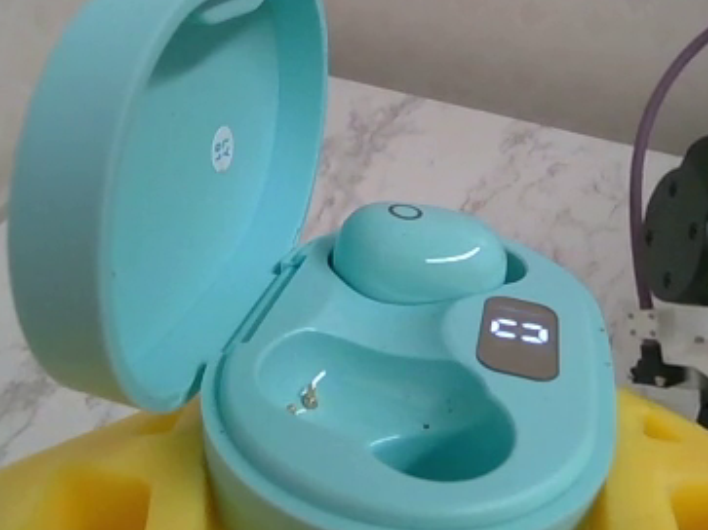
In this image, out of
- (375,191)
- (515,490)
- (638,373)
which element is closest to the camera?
(515,490)

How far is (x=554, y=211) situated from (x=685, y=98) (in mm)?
215

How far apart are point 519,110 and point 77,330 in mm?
791

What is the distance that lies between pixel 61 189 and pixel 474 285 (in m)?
0.052

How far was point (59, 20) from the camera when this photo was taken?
68.7 cm

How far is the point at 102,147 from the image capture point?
0.223ft

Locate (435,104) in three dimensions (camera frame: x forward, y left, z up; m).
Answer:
(0.766, -0.084, 0.164)

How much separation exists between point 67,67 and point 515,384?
0.055m

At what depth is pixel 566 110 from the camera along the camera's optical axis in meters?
0.789

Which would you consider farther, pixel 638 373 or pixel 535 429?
pixel 638 373

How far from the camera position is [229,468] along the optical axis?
0.241 feet

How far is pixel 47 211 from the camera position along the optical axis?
0.230 ft

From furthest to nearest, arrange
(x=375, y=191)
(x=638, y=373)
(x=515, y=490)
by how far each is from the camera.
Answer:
(x=375, y=191)
(x=638, y=373)
(x=515, y=490)

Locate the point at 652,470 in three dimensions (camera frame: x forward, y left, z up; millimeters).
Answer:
(75, -29, -20)

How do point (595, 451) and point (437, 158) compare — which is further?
point (437, 158)

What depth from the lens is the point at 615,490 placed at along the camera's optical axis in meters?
0.072

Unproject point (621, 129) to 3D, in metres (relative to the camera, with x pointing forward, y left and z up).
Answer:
(0.774, -0.279, 0.141)

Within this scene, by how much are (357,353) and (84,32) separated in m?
0.045

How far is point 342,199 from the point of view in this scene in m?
0.656

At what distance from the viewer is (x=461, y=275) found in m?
0.099

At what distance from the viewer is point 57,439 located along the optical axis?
1.611ft

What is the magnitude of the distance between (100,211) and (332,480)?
31 millimetres

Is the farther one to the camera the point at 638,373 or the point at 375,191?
the point at 375,191
